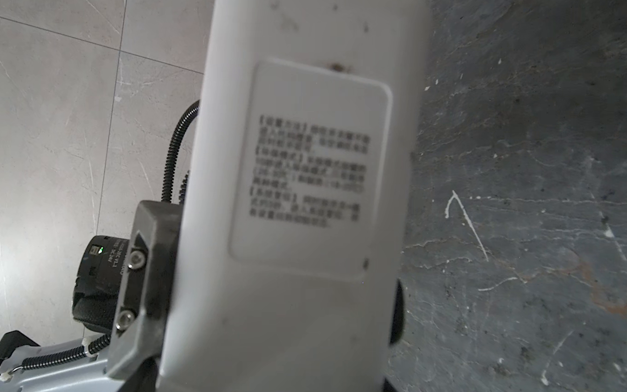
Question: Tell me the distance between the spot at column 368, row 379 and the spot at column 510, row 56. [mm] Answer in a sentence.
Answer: The 3D distance between the spot at column 368, row 379 and the spot at column 510, row 56 comes to 305 mm.

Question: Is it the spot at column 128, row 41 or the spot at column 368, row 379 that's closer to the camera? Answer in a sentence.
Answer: Looking at the spot at column 128, row 41 and the spot at column 368, row 379, what sits nearer the lens is the spot at column 368, row 379.

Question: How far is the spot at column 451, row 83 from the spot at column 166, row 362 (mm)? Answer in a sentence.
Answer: Going straight from the spot at column 451, row 83 to the spot at column 166, row 362 covers 361 mm.

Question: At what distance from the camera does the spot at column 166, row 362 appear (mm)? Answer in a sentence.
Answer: The estimated depth of the spot at column 166, row 362 from the camera is 65 mm.

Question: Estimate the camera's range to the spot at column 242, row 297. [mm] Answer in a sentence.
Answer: The spot at column 242, row 297 sits 66 mm from the camera.

